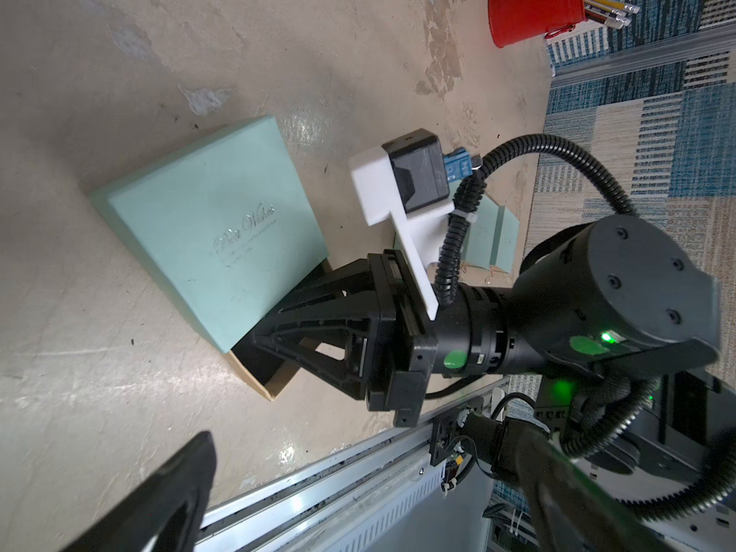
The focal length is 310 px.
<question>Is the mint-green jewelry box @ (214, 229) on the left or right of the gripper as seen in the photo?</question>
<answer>Looks like left.</answer>
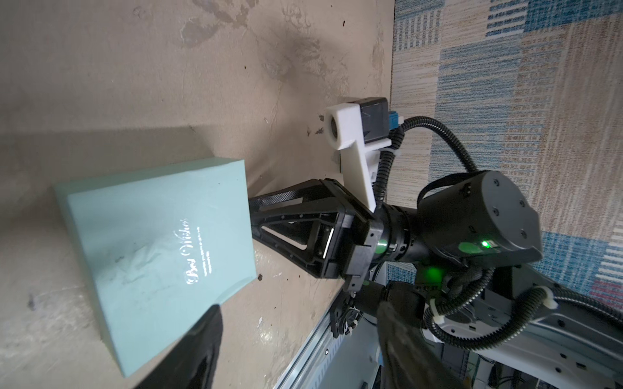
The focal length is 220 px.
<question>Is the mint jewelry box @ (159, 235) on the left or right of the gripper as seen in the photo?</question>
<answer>Looks like left.</answer>
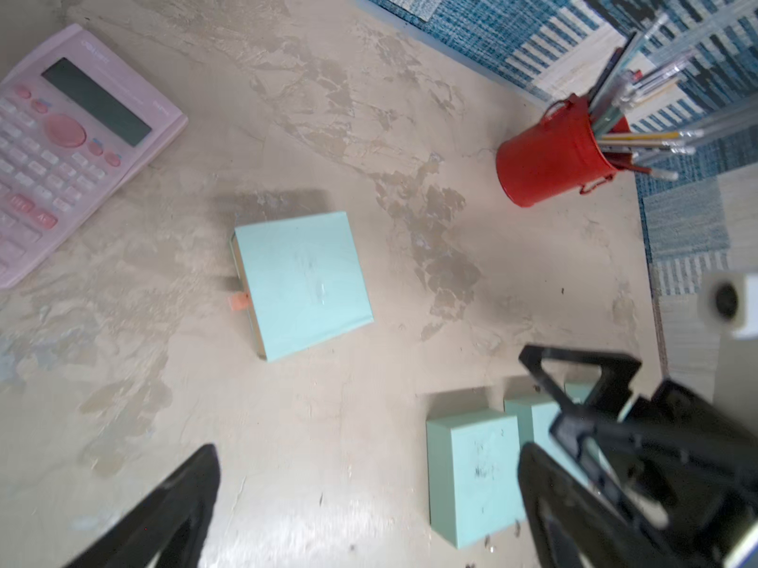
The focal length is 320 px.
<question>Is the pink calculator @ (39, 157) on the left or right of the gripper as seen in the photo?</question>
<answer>Looks like left.</answer>
